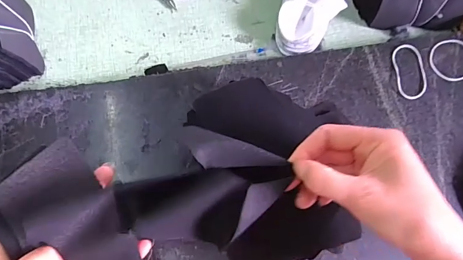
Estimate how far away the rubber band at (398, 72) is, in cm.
39.7
